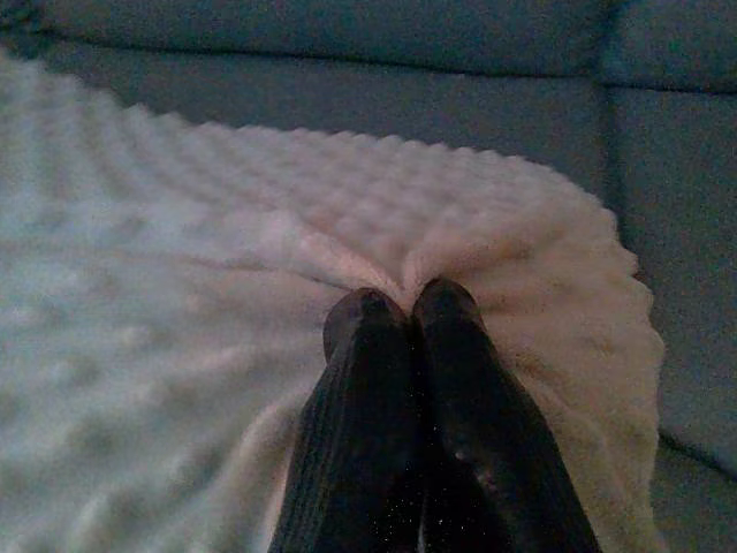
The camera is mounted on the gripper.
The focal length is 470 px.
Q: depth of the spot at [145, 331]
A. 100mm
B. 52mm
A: A
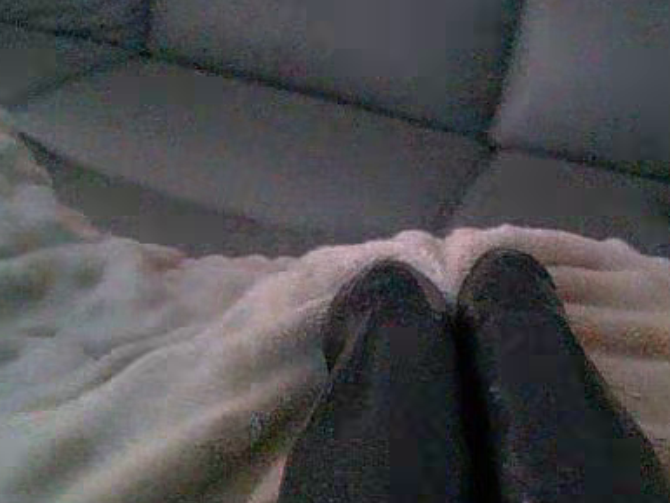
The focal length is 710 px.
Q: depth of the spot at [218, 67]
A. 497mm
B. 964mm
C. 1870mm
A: B
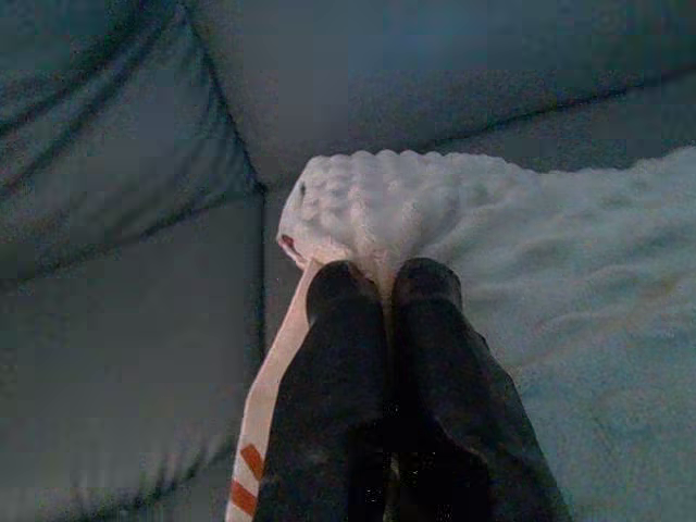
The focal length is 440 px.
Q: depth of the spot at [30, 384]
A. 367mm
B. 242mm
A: A
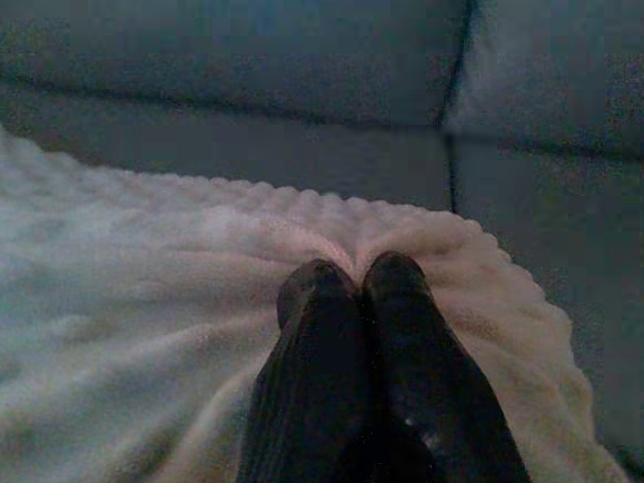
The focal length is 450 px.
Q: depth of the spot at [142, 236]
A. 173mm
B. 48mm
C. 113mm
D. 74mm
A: C
